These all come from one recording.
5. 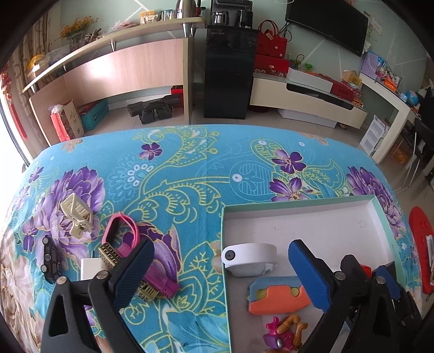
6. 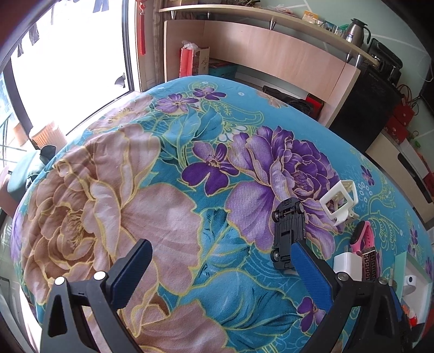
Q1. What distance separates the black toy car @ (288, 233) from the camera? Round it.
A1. Measured from the camera, the black toy car @ (288, 233) is 0.14 m away.

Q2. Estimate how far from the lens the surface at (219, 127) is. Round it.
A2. The estimated depth of the surface at (219, 127) from the camera is 0.23 m.

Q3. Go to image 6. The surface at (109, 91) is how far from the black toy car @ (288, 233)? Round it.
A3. The distance separating the black toy car @ (288, 233) and the surface at (109, 91) is roughly 1.92 m.

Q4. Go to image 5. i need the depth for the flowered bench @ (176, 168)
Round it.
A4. The camera sees the flowered bench @ (176, 168) at a depth of 0.25 m.

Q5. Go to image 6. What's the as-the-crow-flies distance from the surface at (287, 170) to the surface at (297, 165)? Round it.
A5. The Euclidean distance from the surface at (287, 170) to the surface at (297, 165) measures 0.02 m.

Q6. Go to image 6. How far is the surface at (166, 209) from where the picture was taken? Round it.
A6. In camera coordinates, the surface at (166, 209) has a depth of 0.16 m.

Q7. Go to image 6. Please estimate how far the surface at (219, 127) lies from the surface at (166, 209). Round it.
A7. The straight-line distance between the surface at (219, 127) and the surface at (166, 209) is 0.14 m.

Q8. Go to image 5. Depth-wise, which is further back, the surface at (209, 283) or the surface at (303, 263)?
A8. Between the surface at (303, 263) and the surface at (209, 283), the one that lies farther from the camera is the surface at (209, 283).

